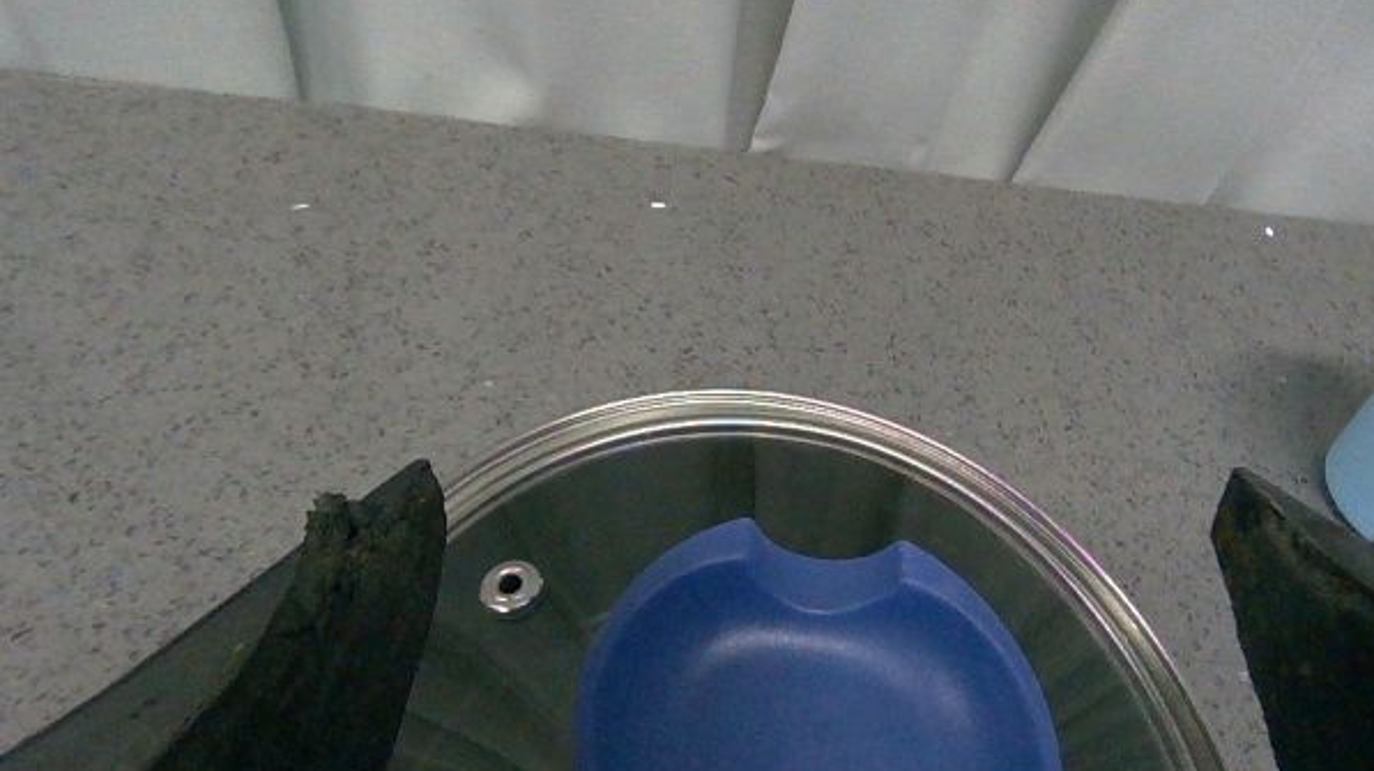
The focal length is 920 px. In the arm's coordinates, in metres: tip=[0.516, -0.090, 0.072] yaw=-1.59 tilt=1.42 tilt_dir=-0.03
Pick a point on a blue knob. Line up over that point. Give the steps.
Blue knob: at (815, 730)
Spot straight below the gripper: (791, 623)
Gap right in the image ≈ 0.003 m
Gap up in the image ≈ -0.012 m
Image right, in the arm's axes = (cos(yaw), sin(yaw)) = (cos(-1.59), sin(-1.59)) = (-0.019, -1.000)
Image up, in the arm's axes = (-sin(yaw), cos(yaw)) = (1.000, -0.019)
Move = gap right × image right + gap up × image up = 0.003 × (-0.019, -1.000) + (-0.012) × (1.000, -0.019) = (-0.012, -0.003) m
Target = tip + move = (0.516, -0.090) + (-0.012, -0.003) = (0.504, -0.093) m
Distance to move = √((-0.012)² + (-0.003)²) = 0.012 m
Lined up before the move (within 0.02 m)? 0.012 < 0.02, so yes
